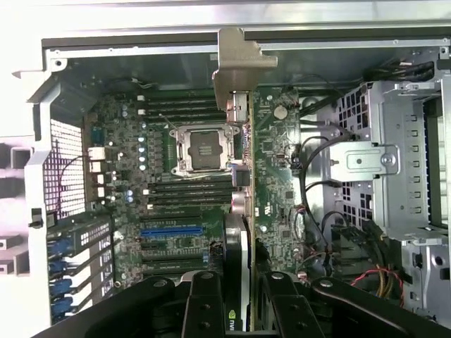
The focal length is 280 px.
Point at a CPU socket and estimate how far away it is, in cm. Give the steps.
Position in the image: (204, 144)
Edge pixels: (177, 151), (233, 148)
Size in pixels = sqrt((233 - 177)**2 + (151 - 148)**2) = 56 px
Real size ~ 8.3 cm
Depth = focal length * real size / size in pixels = 280 * 8.3 / 56 = 41.5 cm
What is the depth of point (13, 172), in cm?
41.5
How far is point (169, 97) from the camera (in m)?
0.407
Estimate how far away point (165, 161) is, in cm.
40.8
